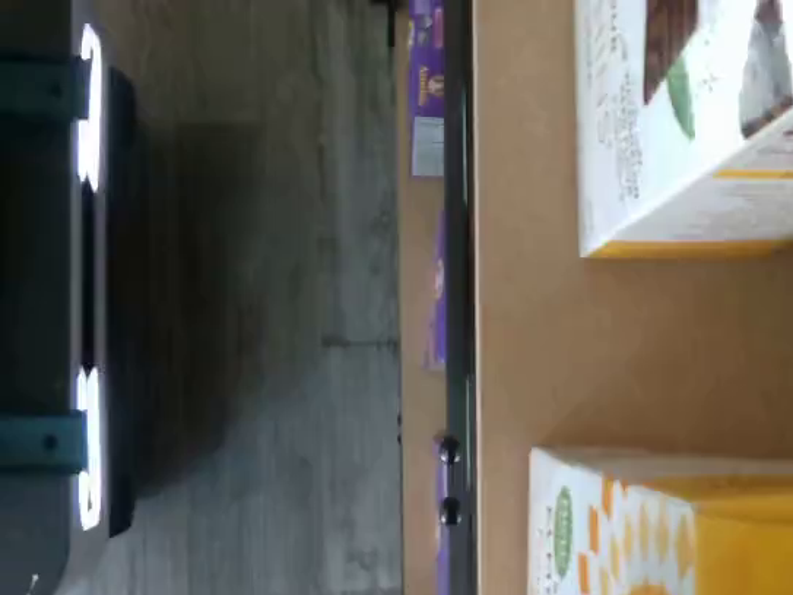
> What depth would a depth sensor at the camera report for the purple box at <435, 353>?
74.0 centimetres
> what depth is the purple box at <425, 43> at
70.5 centimetres
